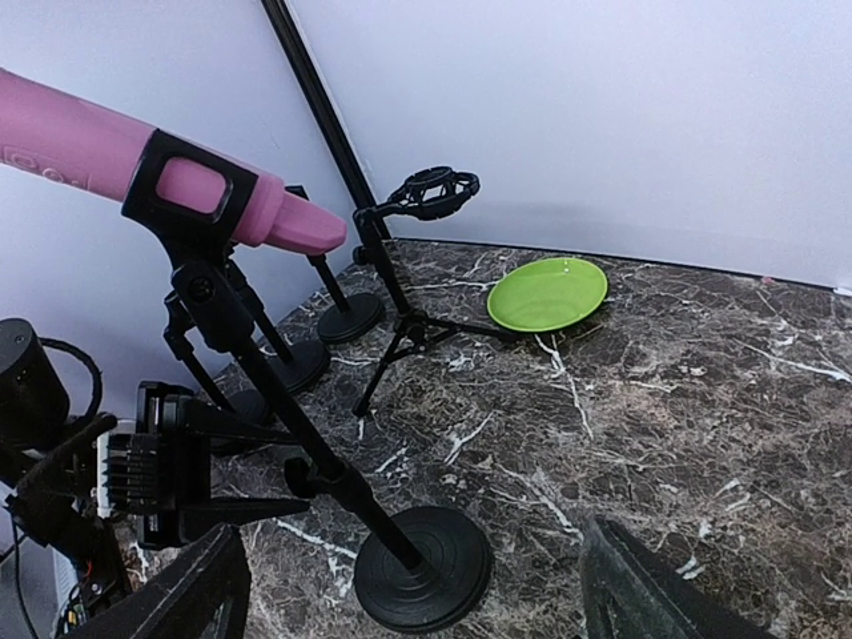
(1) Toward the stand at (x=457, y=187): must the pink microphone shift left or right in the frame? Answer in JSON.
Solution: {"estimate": "right"}
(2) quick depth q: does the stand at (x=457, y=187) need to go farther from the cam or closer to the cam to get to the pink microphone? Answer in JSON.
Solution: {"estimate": "closer"}
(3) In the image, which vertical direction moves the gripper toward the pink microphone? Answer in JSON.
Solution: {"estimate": "up"}
